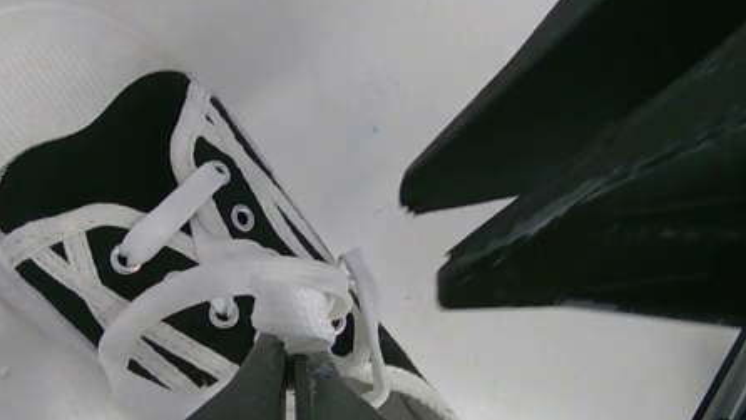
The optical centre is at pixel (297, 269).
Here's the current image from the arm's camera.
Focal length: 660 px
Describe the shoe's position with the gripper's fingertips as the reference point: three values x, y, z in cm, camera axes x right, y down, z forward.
(-5.6, -4.2, 3.2)

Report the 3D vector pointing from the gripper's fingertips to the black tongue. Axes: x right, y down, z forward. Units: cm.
(-5.0, -4.8, 3.7)

